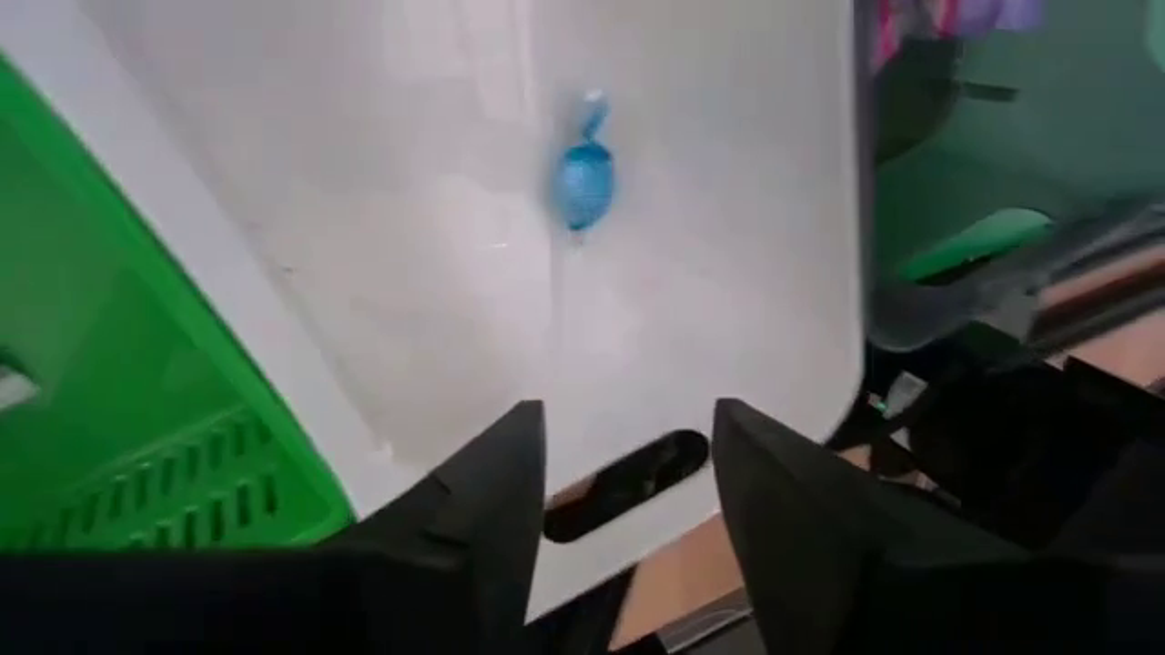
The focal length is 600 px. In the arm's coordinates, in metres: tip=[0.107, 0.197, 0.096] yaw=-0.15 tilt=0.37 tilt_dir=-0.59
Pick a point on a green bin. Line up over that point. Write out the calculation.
Green bin: pixel (126, 457)
Spot straight below the gripper: (513, 246)
Error right in the picture ≈ -0.119 m
Error up in the picture ≈ -0.047 m
Picture right, in the arm's axes = (cos(yaw), sin(yaw)) = (cos(-0.15), sin(-0.15)) = (0.989, -0.149)
Picture up, in the arm's axes = (-sin(yaw), cos(yaw)) = (0.149, 0.989)
Move = error right × picture right + error up × picture up = -0.119 × (0.989, -0.149) + (-0.047) × (0.149, 0.989) = (-0.125, -0.029) m
Target = tip + move = (0.107, 0.197) + (-0.125, -0.029) = (-0.018, 0.168) m
Length of the move = √((-0.125)² + (-0.029)²) = 0.128 m
Lined up before the move (within 0.02 m)? 0.128 ≥ 0.02, so no
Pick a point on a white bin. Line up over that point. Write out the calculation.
White bin: pixel (437, 273)
Spot straight below the gripper: (513, 246)
Error right in the picture ≈ -0.024 m
Error up in the picture ≈ -0.006 m
Picture right, in the arm's axes = (cos(yaw), sin(yaw)) = (cos(-0.15), sin(-0.15)) = (0.989, -0.149)
Picture up, in the arm's axes = (-sin(yaw), cos(yaw)) = (0.149, 0.989)
Move = error right × picture right + error up × picture up = -0.024 × (0.989, -0.149) + (-0.006) × (0.149, 0.989) = (-0.025, -0.002) m
Target = tip + move = (0.107, 0.197) + (-0.025, -0.002) = (0.082, 0.195) m
Length of the move = √((-0.025)² + (-0.002)²) = 0.025 m
Lined up before the move (within 0.02 m)? 0.025 ≥ 0.02, so no
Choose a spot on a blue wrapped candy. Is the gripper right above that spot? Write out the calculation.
Blue wrapped candy: pixel (583, 179)
Spot straight below the gripper: (513, 246)
Error right in the picture ≈ 0.020 m
Error up in the picture ≈ 0.021 m
Picture right, in the arm's axes = (cos(yaw), sin(yaw)) = (cos(-0.15), sin(-0.15)) = (0.989, -0.149)
Picture up, in the arm's axes = (-sin(yaw), cos(yaw)) = (0.149, 0.989)
Move = error right × picture right + error up × picture up = 0.020 × (0.989, -0.149) + 0.021 × (0.149, 0.989) = (0.023, 0.018) m
Target = tip + move = (0.107, 0.197) + (0.023, 0.018) = (0.130, 0.215) m
Length of the move = √(0.023² + 0.018²) = 0.029 m
Lined up (within 0.02 m)? 0.029 ≥ 0.02, so no
